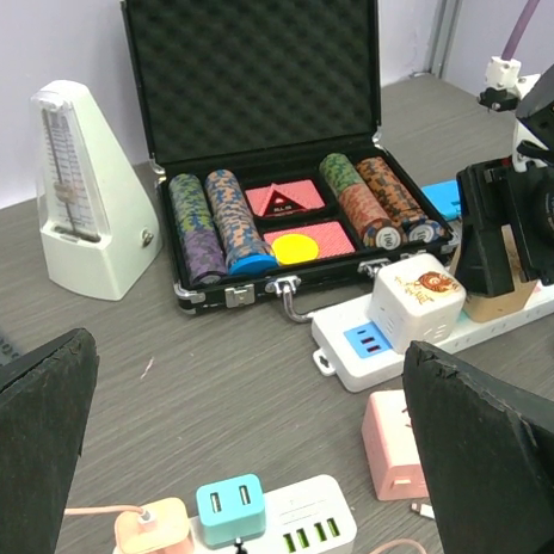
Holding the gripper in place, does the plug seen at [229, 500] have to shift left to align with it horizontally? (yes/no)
no
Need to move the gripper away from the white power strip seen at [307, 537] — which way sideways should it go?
left
